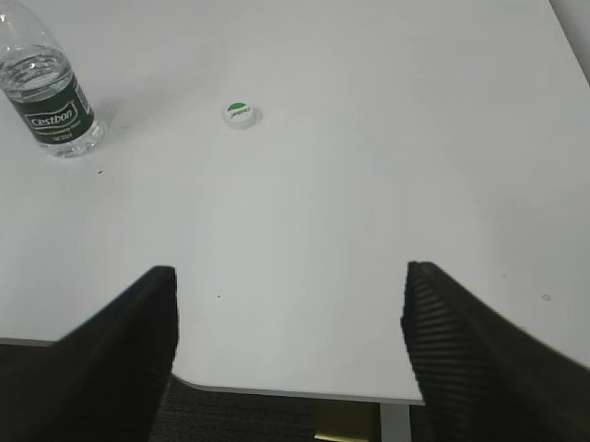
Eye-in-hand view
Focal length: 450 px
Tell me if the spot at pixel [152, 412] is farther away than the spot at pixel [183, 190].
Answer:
no
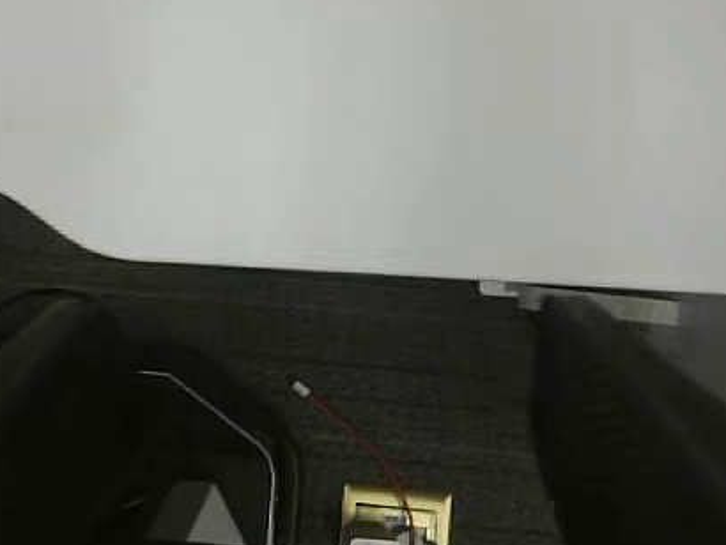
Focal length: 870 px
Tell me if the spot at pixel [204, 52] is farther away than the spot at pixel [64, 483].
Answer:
yes
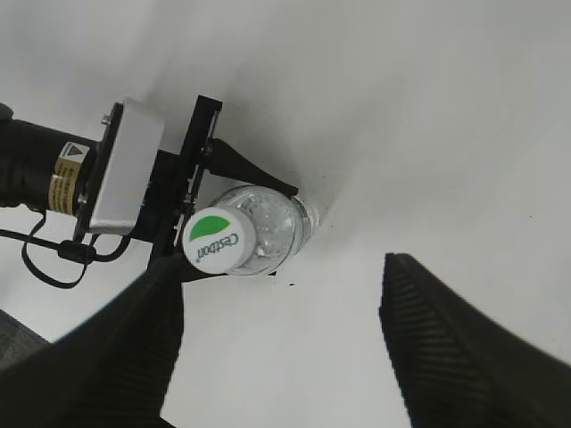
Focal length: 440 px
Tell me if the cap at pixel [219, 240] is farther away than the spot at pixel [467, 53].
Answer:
no
